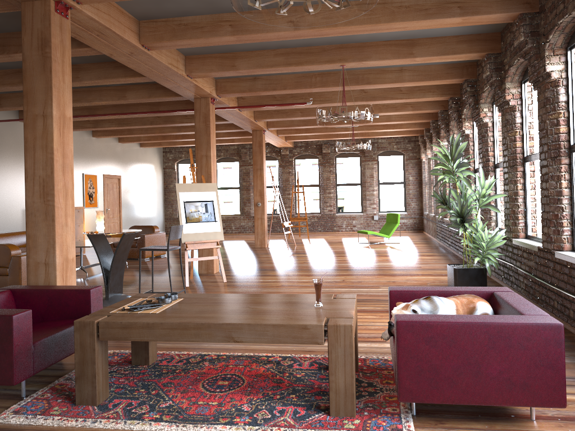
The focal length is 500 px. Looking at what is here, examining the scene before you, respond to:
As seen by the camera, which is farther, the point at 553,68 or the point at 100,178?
the point at 100,178

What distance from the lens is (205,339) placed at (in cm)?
299

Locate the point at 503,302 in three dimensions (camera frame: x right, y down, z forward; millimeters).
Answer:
(1380, 705, 3179)

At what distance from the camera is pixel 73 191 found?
458cm

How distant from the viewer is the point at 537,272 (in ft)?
18.0

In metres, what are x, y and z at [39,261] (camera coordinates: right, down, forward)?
(-2.17, 0.60, 4.33)

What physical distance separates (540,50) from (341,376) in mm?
4033

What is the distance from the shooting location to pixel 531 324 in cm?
262

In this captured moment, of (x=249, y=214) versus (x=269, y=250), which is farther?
(x=249, y=214)

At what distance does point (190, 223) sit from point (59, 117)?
11.6 feet

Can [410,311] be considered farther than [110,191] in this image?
No

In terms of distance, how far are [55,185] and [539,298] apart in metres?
5.06

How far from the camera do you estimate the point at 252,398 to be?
3.16 m

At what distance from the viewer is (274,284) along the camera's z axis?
7.46 m

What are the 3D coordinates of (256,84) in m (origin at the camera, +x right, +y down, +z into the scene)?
(-0.53, -1.86, 8.54)

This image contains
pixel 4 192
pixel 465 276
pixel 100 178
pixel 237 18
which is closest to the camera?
pixel 237 18

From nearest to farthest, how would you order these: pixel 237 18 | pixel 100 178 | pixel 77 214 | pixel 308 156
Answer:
pixel 237 18 < pixel 77 214 < pixel 100 178 < pixel 308 156

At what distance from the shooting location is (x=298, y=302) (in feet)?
11.5

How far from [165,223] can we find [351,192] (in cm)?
697

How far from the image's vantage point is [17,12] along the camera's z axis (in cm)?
541

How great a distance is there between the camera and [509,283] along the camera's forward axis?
6617mm

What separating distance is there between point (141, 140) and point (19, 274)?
8492 mm

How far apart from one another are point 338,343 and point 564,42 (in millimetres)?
3907
